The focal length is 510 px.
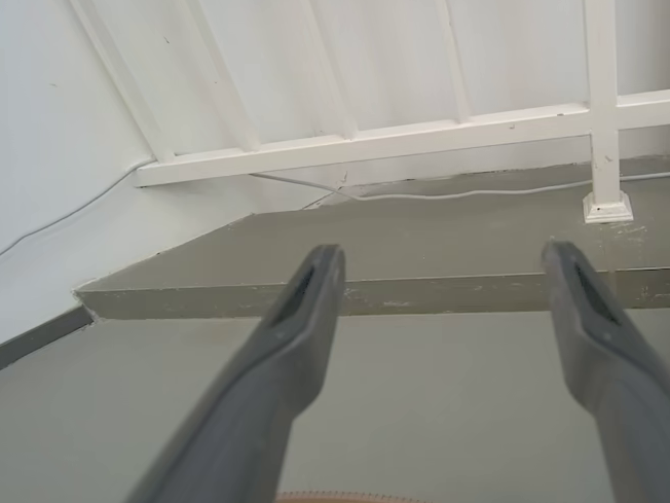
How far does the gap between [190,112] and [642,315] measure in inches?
34.52

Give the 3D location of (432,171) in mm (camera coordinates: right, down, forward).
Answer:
(210, -173, 1064)

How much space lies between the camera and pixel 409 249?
0.843 metres

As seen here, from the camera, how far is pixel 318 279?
9.9 centimetres

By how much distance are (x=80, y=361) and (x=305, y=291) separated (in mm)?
1060

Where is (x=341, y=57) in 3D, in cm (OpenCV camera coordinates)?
(1.4, -39.0, 99.9)

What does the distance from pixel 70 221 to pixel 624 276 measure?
97.7 cm

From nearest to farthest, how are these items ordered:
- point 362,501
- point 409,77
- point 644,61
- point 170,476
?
point 170,476, point 362,501, point 644,61, point 409,77

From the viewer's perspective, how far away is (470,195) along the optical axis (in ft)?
3.021

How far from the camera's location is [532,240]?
747 mm

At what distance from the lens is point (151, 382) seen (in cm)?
90.7

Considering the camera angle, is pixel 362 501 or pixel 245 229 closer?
pixel 362 501

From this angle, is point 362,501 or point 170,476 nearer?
point 170,476

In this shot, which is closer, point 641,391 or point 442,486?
point 641,391

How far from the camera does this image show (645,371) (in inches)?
2.76

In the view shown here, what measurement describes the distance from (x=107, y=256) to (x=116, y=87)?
33.7 centimetres

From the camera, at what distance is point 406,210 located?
0.951m

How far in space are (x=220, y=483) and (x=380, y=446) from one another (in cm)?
62.0

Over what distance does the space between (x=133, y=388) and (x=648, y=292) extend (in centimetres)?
82.2

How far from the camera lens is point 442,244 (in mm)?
821

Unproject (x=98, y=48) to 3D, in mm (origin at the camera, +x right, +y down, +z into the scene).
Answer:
(-388, -337, 884)

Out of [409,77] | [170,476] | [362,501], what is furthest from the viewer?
[409,77]

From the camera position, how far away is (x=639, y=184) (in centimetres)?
77.2
